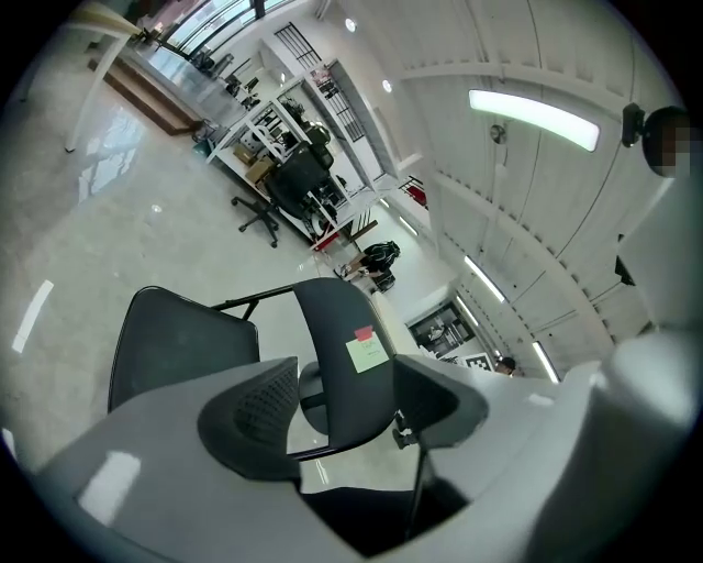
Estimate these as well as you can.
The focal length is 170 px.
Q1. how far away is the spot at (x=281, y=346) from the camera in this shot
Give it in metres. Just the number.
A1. 1.08

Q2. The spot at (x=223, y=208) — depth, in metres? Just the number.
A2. 1.28

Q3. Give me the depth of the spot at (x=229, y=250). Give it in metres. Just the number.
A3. 1.12

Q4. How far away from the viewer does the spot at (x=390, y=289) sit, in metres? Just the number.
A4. 5.52

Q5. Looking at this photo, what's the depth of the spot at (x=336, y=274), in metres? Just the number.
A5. 3.21

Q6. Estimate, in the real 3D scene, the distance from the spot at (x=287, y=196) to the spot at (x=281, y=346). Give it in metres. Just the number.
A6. 1.38

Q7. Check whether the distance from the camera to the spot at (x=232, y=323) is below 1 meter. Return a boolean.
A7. true

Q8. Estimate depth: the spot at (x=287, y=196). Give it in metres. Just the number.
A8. 1.51

